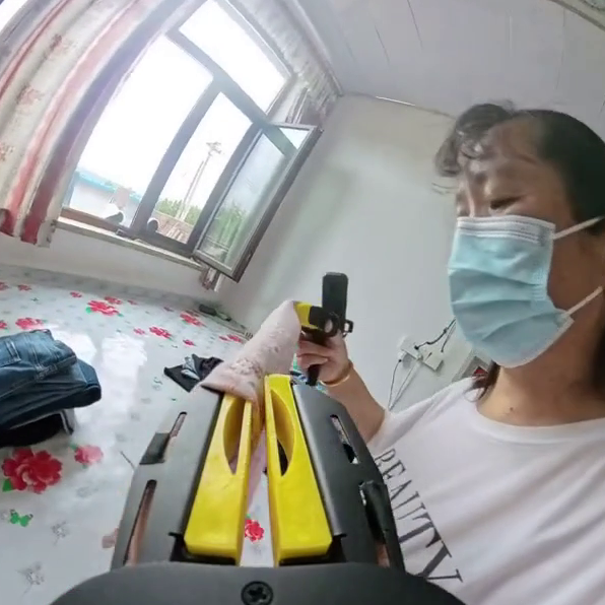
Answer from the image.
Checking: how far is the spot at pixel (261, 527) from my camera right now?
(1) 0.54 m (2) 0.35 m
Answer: 1
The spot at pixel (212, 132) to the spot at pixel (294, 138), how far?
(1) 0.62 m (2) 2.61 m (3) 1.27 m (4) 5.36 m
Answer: 1
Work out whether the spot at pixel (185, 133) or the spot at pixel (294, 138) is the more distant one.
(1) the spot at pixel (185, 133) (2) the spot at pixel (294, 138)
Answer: 2
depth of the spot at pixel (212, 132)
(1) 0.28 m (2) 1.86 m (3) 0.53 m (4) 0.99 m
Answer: 2
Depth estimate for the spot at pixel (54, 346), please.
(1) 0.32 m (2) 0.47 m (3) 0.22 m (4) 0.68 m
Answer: 2
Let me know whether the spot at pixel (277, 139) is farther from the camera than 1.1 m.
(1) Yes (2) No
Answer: 1
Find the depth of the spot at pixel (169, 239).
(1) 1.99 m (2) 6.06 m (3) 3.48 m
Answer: 1
